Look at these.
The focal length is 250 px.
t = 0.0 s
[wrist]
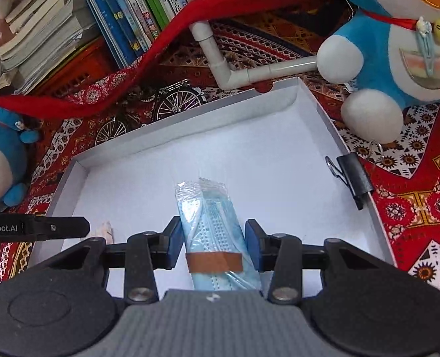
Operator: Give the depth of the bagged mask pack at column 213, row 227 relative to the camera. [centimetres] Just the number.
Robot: 12.9
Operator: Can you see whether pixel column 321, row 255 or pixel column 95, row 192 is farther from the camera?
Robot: pixel column 95, row 192
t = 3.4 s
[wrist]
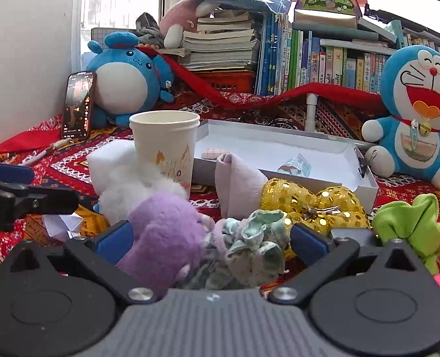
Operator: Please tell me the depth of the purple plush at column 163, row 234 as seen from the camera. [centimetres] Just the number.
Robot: 15.3
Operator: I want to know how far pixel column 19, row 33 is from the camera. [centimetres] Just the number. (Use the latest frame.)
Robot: 32.7
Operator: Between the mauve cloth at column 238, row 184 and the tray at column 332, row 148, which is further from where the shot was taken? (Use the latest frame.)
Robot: tray
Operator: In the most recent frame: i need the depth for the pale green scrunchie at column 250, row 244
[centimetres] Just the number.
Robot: 14.0
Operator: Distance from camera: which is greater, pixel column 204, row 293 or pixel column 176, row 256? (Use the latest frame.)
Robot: pixel column 176, row 256
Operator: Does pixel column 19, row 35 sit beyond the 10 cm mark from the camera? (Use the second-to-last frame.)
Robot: yes
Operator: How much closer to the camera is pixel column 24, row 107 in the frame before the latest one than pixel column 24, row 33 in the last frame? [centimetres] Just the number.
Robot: 4.7
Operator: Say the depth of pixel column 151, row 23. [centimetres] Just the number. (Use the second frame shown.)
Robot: 69.6
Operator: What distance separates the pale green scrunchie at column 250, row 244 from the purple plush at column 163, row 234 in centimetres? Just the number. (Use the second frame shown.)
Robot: 5.5
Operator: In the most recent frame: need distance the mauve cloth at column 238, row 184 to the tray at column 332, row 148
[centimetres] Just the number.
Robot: 29.8
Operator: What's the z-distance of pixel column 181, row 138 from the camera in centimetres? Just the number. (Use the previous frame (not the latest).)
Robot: 27.8
